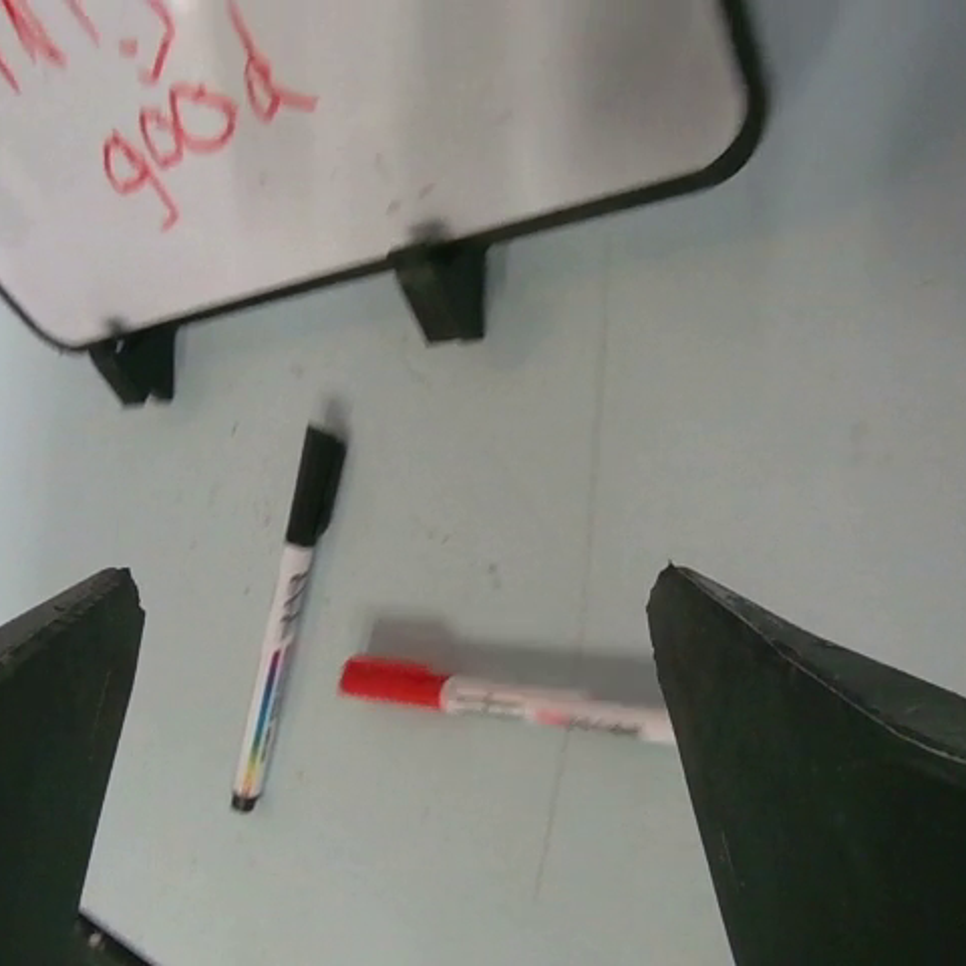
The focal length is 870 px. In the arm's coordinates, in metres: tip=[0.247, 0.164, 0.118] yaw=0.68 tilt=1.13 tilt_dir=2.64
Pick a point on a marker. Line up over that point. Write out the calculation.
Marker: at (325, 447)
Spot straight below the gripper: (646, 585)
Offset right in the image ≈ -0.107 m
Offset up in the image ≈ 0.046 m
Image right, in the arm's axes = (cos(yaw), sin(yaw)) = (cos(0.68), sin(0.68)) = (0.778, 0.629)
Image up, in the arm's axes = (-sin(yaw), cos(yaw)) = (-0.629, 0.778)
Move = offset right × image right + offset up × image up = -0.107 × (0.778, 0.629) + 0.046 × (-0.629, 0.778) = (-0.112, -0.032) m
New position = tip + move = (0.247, 0.164) + (-0.112, -0.032) = (0.135, 0.132) m
Length of the move = √((-0.112)² + (-0.032)²) = 0.116 m
Lined up already (within 0.02 m)? 0.116 ≥ 0.02, so no
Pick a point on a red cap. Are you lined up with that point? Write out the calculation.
Red cap: at (377, 679)
Spot straight below the gripper: (646, 585)
Offset right in the image ≈ -0.087 m
Offset up in the image ≈ -0.029 m
Image right, in the arm's axes = (cos(yaw), sin(yaw)) = (cos(0.68), sin(0.68)) = (0.778, 0.629)
Image up, in the arm's axes = (-sin(yaw), cos(yaw)) = (-0.629, 0.778)
Move = offset right × image right + offset up × image up = -0.087 × (0.778, 0.629) + (-0.029) × (-0.629, 0.778) = (-0.049, -0.077) m
New position = tip + move = (0.247, 0.164) + (-0.049, -0.077) = (0.198, 0.087) m
Length of the move = √((-0.049)² + (-0.077)²) = 0.091 m
Lined up (within 0.02 m)? 0.091 ≥ 0.02, so no
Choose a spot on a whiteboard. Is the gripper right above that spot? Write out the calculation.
Whiteboard: at (176, 159)
Spot straight below the gripper: (646, 585)
Offset right in the image ≈ -0.117 m
Offset up in the image ≈ 0.131 m
Image right, in the arm's axes = (cos(yaw), sin(yaw)) = (cos(0.68), sin(0.68)) = (0.778, 0.629)
Image up, in the arm's axes = (-sin(yaw), cos(yaw)) = (-0.629, 0.778)
Move = offset right × image right + offset up × image up = -0.117 × (0.778, 0.629) + 0.131 × (-0.629, 0.778) = (-0.173, 0.028) m
New position = tip + move = (0.247, 0.164) + (-0.173, 0.028) = (0.074, 0.192) m
Length of the move = √((-0.173)² + 0.028²) = 0.175 m
Lined up (within 0.02 m)? 0.175 ≥ 0.02, so no
